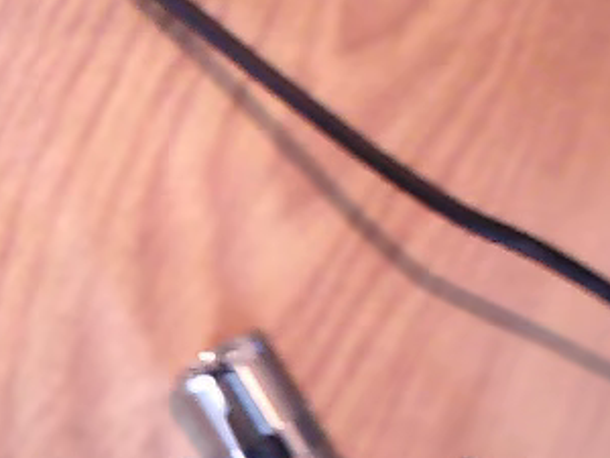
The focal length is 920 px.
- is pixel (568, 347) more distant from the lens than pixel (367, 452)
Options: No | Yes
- Yes
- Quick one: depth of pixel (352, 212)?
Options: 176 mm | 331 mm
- 176 mm
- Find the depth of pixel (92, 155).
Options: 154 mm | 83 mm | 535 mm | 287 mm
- 154 mm
